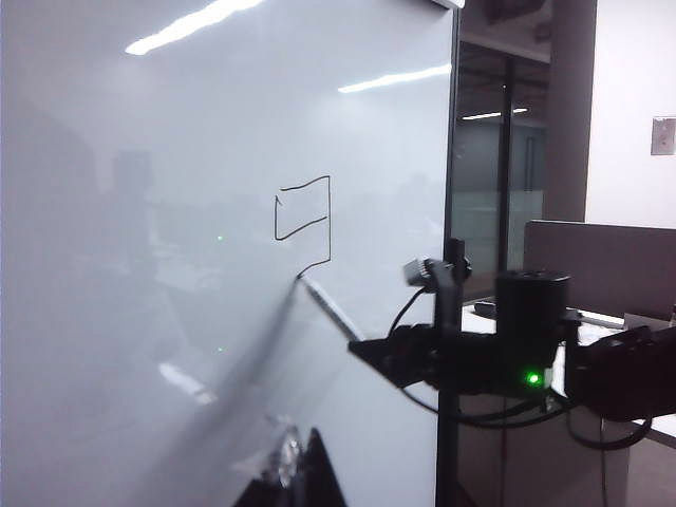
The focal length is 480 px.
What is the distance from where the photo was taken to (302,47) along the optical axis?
0.552 metres

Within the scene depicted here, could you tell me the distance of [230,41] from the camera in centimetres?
49.4

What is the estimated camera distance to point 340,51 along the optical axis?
0.589 m

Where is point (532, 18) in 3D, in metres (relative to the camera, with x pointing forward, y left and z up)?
(3.203, -1.235, 1.571)

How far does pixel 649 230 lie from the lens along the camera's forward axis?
5.189ft

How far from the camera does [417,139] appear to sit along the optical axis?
0.699 metres

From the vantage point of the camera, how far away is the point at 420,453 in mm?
789

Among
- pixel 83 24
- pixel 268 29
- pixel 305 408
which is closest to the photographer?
pixel 83 24

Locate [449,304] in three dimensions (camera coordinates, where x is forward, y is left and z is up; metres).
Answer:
(0.458, -0.098, -0.048)

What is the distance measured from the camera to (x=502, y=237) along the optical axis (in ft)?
10.691

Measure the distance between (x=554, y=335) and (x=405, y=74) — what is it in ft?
1.390

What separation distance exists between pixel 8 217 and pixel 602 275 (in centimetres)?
177.9

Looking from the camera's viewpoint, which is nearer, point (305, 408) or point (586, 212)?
point (305, 408)

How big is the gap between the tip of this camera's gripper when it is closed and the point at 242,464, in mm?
519

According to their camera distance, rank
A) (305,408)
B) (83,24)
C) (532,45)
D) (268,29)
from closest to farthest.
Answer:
(83,24) → (268,29) → (305,408) → (532,45)

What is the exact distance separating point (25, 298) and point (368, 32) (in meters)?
0.486

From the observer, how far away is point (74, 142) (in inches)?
16.04

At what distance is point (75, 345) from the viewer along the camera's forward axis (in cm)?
42.5

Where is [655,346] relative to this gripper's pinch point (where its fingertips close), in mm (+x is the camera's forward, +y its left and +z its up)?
(264, -239, -31)

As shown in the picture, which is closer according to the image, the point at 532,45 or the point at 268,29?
the point at 268,29

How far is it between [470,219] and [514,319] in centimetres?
296.6

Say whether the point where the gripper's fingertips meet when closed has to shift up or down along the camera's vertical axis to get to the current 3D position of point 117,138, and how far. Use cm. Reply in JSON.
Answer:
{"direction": "up", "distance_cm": 14.1}

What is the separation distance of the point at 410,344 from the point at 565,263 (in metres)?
1.588

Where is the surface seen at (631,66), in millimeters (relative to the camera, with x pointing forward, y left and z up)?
(2346, -1385, 921)

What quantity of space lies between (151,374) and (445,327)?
0.950 feet

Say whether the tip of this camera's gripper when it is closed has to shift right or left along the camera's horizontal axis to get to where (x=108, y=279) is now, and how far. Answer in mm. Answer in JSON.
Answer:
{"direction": "left", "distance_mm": 207}

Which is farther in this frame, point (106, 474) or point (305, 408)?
point (305, 408)
